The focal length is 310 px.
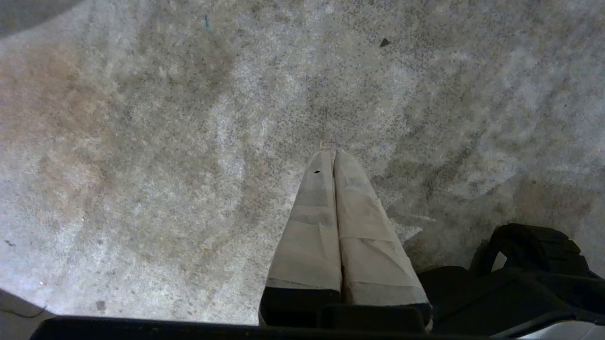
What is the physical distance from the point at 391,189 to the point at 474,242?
0.172 meters

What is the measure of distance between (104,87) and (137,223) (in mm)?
222

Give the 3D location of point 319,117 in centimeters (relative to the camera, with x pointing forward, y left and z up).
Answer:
(45.6, -2.5, 8.5)

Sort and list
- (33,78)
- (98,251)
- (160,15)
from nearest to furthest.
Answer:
1. (160,15)
2. (33,78)
3. (98,251)

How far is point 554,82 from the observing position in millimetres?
430

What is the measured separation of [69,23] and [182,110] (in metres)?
0.191

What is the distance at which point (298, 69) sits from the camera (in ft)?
1.436

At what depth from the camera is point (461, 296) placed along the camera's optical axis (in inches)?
13.21

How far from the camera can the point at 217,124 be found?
46.3 centimetres

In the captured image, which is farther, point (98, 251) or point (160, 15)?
point (98, 251)

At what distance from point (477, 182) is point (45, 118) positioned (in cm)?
67.9

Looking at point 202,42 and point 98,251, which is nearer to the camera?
point 202,42

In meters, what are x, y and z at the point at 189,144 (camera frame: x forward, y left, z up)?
(0.474, 0.174, 0.047)

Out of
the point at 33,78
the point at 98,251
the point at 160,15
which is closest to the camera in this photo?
the point at 160,15

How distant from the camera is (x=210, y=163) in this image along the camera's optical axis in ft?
1.576

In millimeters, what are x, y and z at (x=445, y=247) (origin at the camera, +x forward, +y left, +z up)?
(510, -240, -122)

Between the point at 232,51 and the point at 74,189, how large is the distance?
1.140 ft

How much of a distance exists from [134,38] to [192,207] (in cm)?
26.3

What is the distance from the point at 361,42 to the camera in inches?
16.72

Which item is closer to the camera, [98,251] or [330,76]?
[330,76]

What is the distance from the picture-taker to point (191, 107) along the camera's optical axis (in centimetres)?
45.8

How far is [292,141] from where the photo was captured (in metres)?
0.467

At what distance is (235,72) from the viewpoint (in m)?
0.441
